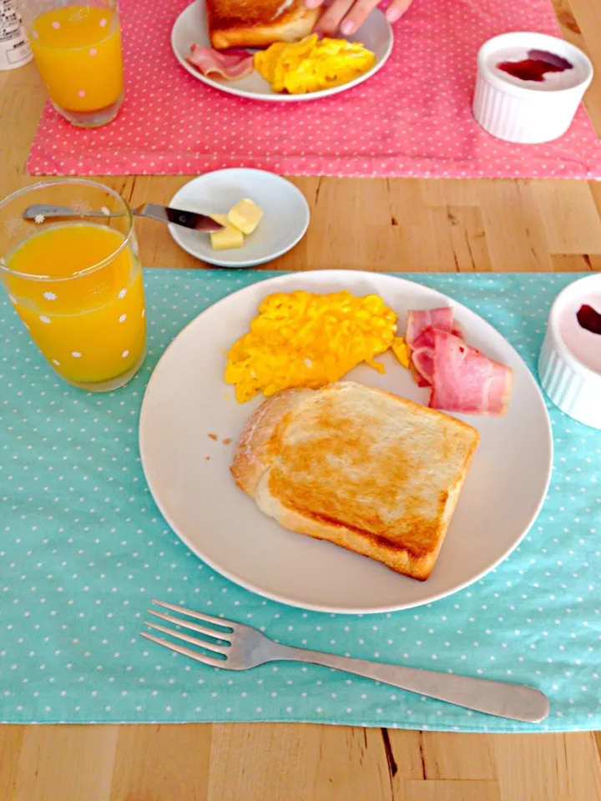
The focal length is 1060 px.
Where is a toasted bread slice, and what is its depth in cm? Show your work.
Pixel: (358, 471)
Endpoints: (241, 437), (457, 499)
Size in pixels = sqrt((457 - 241)^2 + (499 - 437)^2) = 225 px
True size: about 12.4 cm
Distance = focal length * true size / size in pixels = 1060 * 12.4 / 225 = 58.4 cm
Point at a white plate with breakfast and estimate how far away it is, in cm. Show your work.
Pixel: (346, 440)
Endpoints: (143, 414), (550, 467)
Size in pixels = sqrt((550 - 143)^2 + (467 - 414)^2) = 410 px
True size: about 23.3 cm
Distance = focal length * true size / size in pixels = 1060 * 23.3 / 410 = 60.2 cm
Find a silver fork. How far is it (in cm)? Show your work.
Pixel: (264, 648)
Endpoints: (147, 625), (547, 708)
Size in pixels = sqrt((547 - 147)^2 + (708 - 625)^2) = 409 px
True size: about 20.7 cm
Distance = focal length * true size / size in pixels = 1060 * 20.7 / 409 = 53.6 cm
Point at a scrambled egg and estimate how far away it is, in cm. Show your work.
Pixel: (309, 342)
Endpoints: (225, 369), (394, 314)
Size in pixels = sqrt((394 - 225)^2 + (369 - 314)^2) = 178 px
True size: about 10.8 cm
Distance = focal length * true size / size in pixels = 1060 * 10.8 / 178 = 64.3 cm
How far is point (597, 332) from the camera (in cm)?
63.8
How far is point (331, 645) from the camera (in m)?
0.55
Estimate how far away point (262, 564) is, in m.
0.56
